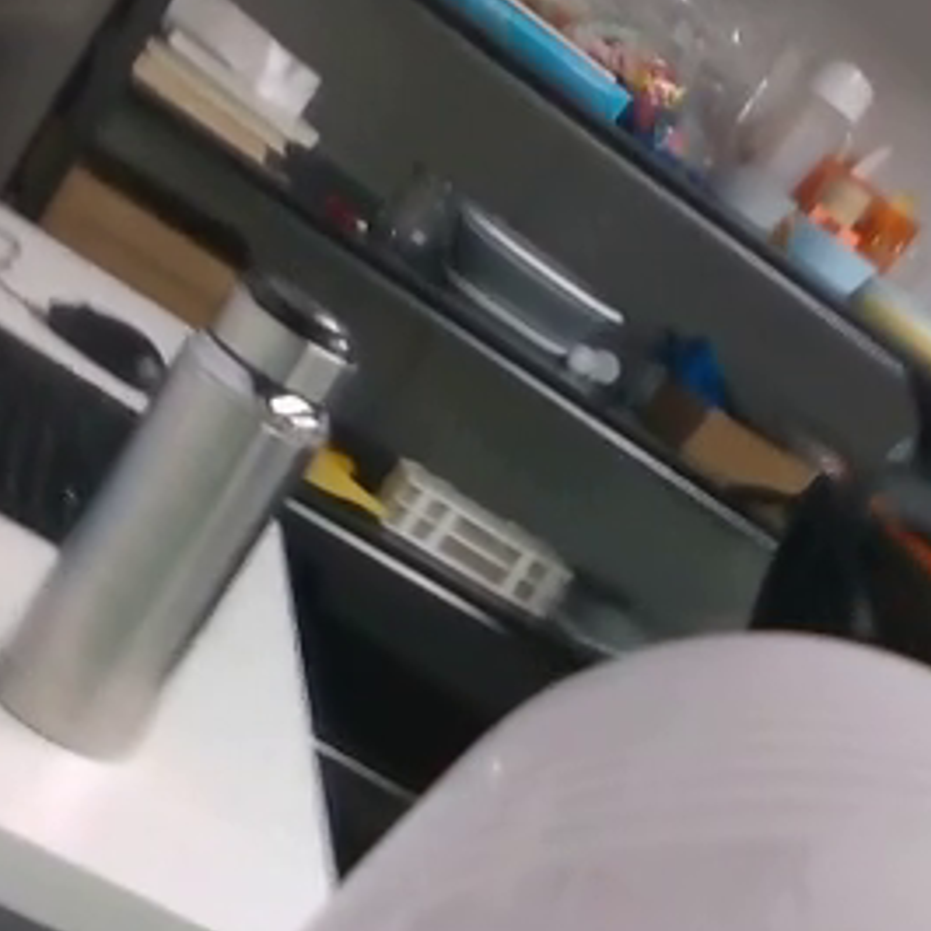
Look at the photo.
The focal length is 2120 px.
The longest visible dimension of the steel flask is 0.25 metres.
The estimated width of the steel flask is 0.07 metres.
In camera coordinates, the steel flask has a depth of 1.00 metres.
